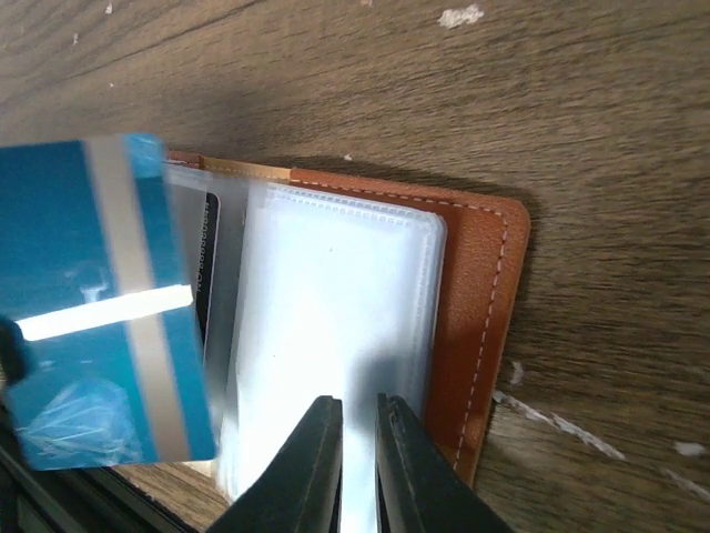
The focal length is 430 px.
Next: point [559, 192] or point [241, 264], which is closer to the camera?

point [559, 192]

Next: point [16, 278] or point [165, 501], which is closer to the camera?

point [16, 278]

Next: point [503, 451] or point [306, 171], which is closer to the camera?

point [503, 451]

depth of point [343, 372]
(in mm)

101 mm

